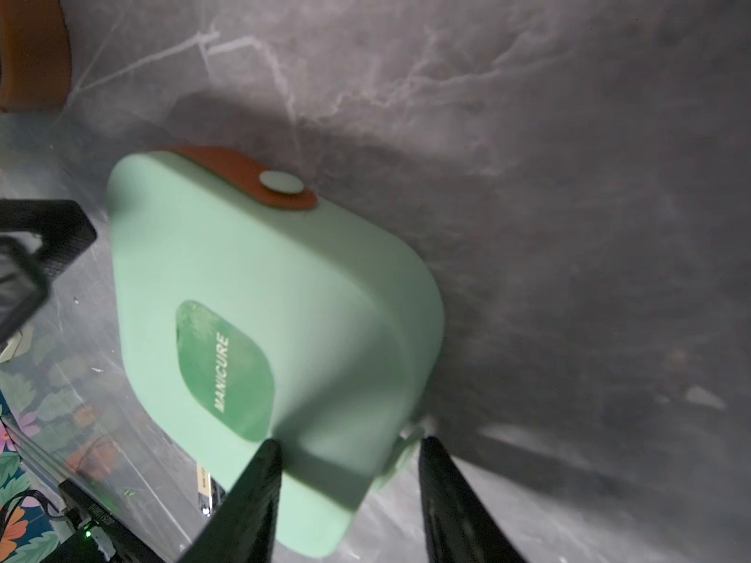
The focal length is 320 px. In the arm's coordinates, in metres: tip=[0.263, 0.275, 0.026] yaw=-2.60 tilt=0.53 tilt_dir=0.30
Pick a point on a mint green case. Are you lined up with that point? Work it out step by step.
Mint green case: pixel (267, 272)
Where the gripper would land: (336, 457)
Offset right in the image ≈ -0.012 m
Offset up in the image ≈ 0.056 m
Image right, in the arm's axes = (cos(yaw), sin(yaw)) = (cos(-2.60), sin(-2.60)) = (-0.857, -0.516)
Image up, in the arm's axes = (-sin(yaw), cos(yaw)) = (0.516, -0.857)
Move = offset right * image right + offset up * image up = -0.012 * (-0.857, -0.516) + 0.056 * (0.516, -0.857) = (0.039, -0.042) m
Target = tip + move = (0.263, 0.275) + (0.039, -0.042) = (0.302, 0.233) m
Length of the move = sqrt(0.039^2 + (-0.042)^2) = 0.057 m
Lined up (within 0.02 m)? 0.057 >= 0.02, so no
